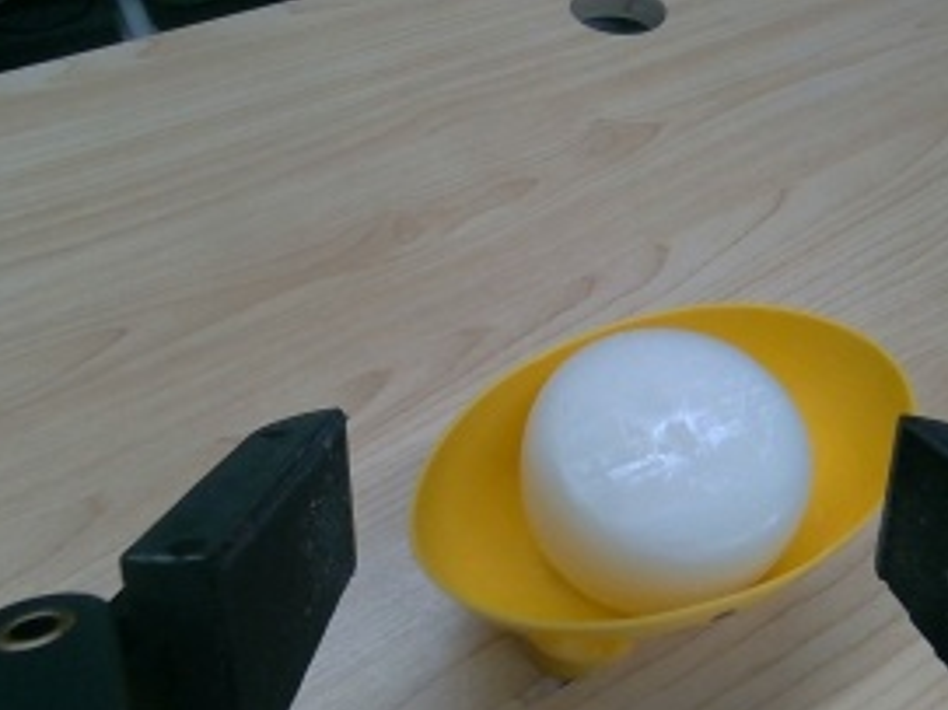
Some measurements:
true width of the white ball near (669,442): 6.3 centimeters
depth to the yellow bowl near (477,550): 17.5 centimeters
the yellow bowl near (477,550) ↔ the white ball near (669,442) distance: 5.1 centimeters
